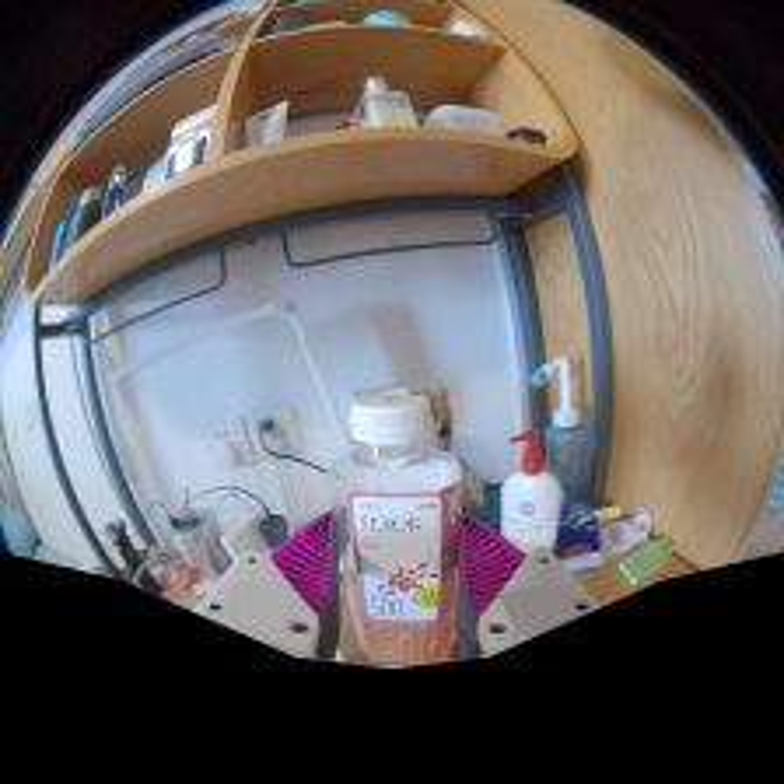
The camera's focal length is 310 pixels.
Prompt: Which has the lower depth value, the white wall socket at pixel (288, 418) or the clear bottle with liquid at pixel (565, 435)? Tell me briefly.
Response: That's the clear bottle with liquid.

